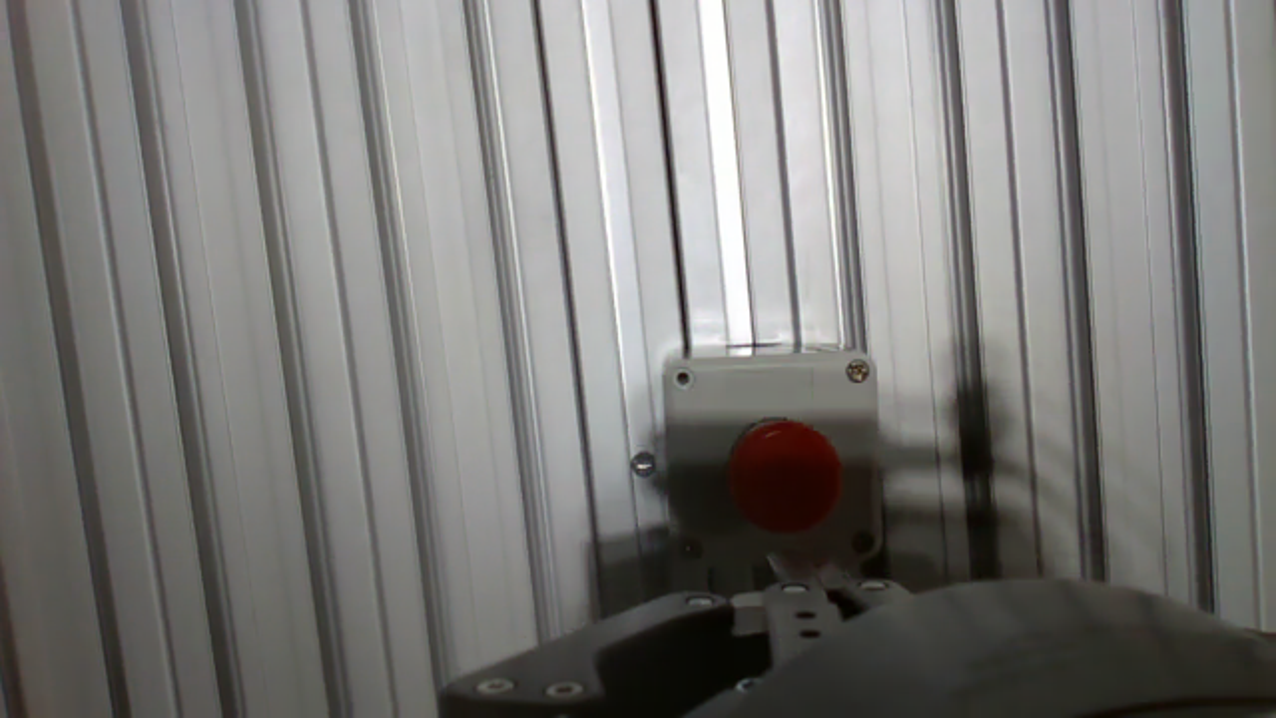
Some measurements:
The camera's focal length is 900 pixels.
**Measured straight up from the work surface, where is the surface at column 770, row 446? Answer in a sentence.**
It's 0.090 m up.

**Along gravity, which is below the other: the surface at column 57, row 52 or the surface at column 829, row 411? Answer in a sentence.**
The surface at column 57, row 52 is lower.

